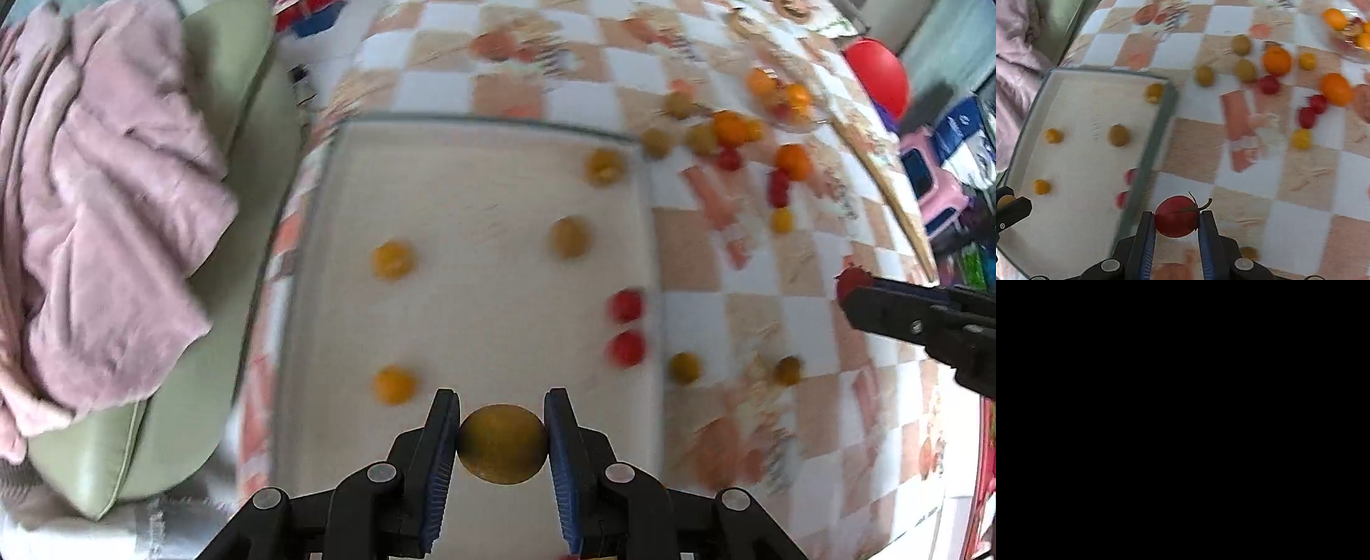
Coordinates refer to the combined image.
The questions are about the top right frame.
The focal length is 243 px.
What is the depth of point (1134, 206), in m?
0.251
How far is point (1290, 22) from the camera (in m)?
0.268
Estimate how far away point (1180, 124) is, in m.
0.278
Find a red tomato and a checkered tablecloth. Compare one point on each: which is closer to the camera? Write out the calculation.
Red tomato: at (1175, 221), depth ≈ 11.3 cm
Checkered tablecloth: at (1280, 79), depth ≈ 25.4 cm
Comparison: 11.3 < 25.4
Closer to the camera: red tomato
